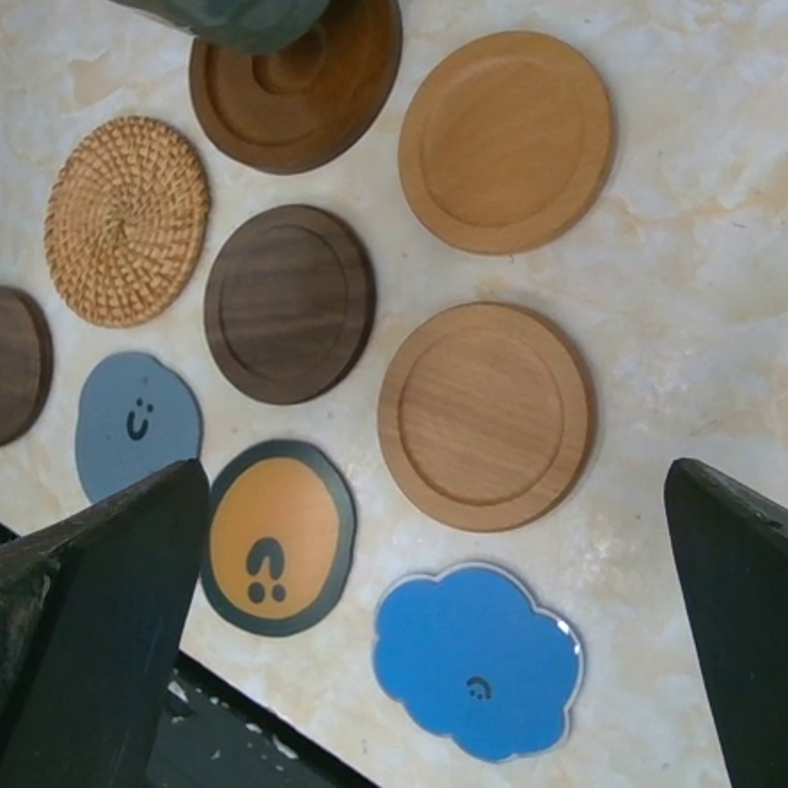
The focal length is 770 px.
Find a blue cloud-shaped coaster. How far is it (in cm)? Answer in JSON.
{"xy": [476, 659], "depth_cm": 30.2}
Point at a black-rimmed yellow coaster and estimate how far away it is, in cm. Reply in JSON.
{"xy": [277, 533], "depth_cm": 34.3}
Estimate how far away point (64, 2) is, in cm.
42.0
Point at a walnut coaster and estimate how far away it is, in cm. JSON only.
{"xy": [291, 306], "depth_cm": 34.1}
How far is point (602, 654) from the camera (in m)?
0.284
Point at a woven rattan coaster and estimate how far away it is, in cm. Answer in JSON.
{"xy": [126, 220], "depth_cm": 38.4}
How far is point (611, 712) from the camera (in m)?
0.281
